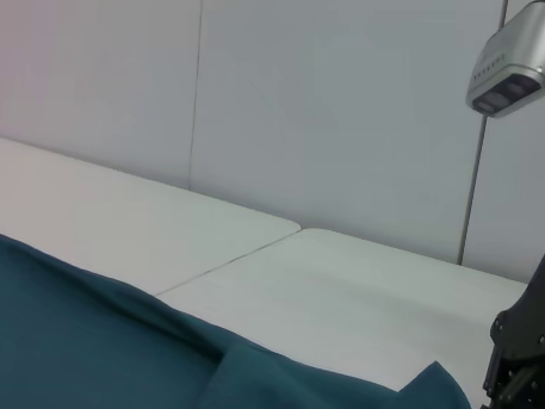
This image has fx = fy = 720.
Seen from the camera, of point (x=148, y=35) and point (x=514, y=210) the further one is point (x=148, y=35).
Measured from the camera, point (x=91, y=354) is 512 millimetres away.
Measured from the camera, point (x=131, y=260) is 698 millimetres away.
Of point (x=289, y=119) and point (x=358, y=375), the shallower in depth is point (x=358, y=375).
Point (x=304, y=157) lies at roughly 878 millimetres from the camera.
